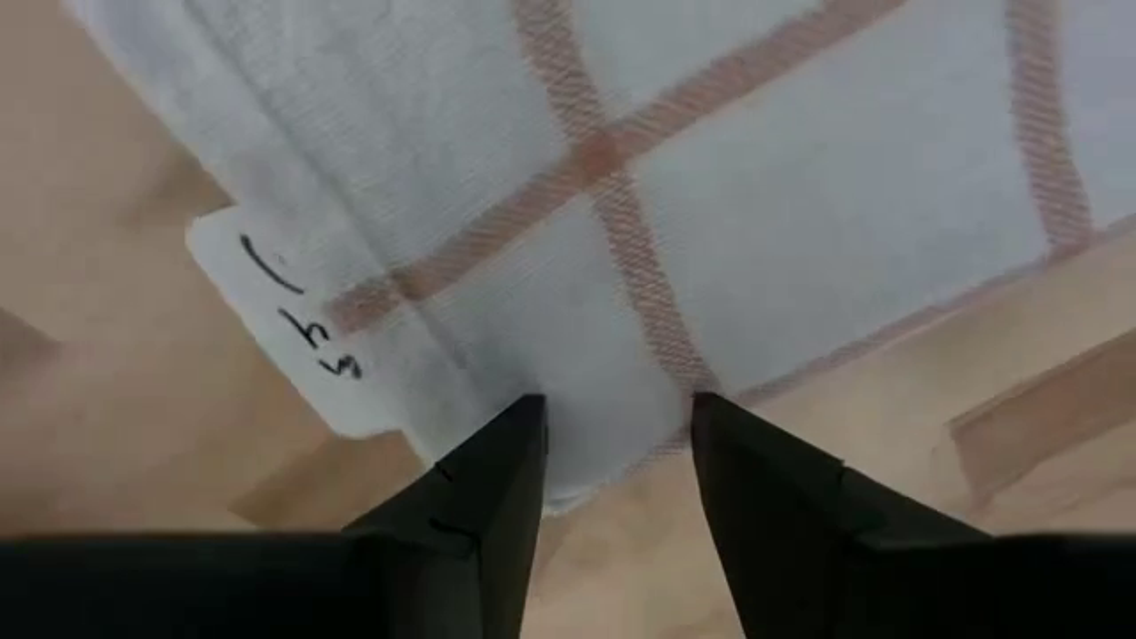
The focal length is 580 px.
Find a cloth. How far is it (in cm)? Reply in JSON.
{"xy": [613, 205], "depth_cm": 10.3}
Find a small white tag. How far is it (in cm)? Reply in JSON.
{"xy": [235, 245], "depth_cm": 9.8}
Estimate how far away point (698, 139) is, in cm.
9.8
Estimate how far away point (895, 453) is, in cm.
15.5
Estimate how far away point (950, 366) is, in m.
0.139
